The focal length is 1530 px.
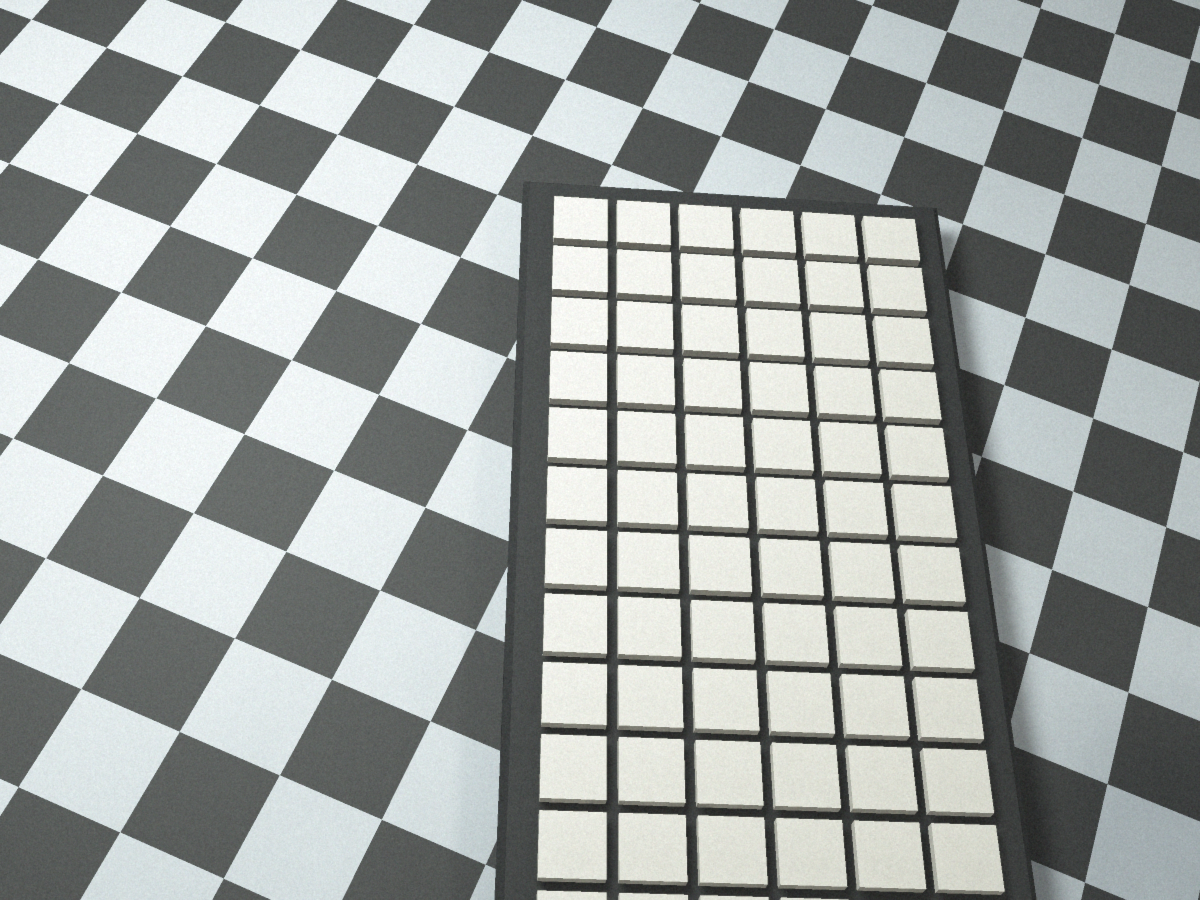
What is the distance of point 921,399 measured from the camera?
43.5 centimetres

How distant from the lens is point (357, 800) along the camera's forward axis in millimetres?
377

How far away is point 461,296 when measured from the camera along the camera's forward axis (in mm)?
460

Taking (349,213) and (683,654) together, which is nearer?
(683,654)

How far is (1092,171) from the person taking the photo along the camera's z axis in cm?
51.1

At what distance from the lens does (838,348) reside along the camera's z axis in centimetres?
44.2

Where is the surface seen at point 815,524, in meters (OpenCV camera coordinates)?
(0.058, 0.020, 0.411)

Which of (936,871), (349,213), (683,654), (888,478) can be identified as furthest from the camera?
(349,213)

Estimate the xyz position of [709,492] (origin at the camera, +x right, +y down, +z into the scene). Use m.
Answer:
(0.030, 0.011, 0.413)

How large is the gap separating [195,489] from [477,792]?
0.115 metres

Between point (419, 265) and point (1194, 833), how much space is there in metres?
0.269

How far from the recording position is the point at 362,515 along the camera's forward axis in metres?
0.418

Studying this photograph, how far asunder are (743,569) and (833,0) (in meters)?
0.242

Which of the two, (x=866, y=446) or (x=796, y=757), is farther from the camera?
(x=866, y=446)

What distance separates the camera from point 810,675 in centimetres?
38.7

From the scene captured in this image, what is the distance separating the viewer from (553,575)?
39.5cm

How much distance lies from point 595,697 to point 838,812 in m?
0.065

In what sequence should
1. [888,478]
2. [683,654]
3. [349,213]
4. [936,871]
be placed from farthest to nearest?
1. [349,213]
2. [888,478]
3. [683,654]
4. [936,871]

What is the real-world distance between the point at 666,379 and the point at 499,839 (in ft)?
0.453

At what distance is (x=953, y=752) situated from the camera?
380mm

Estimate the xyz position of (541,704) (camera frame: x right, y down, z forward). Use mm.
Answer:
(-15, 63, 380)

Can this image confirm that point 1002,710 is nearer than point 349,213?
Yes

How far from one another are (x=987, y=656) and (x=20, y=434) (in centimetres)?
26.8
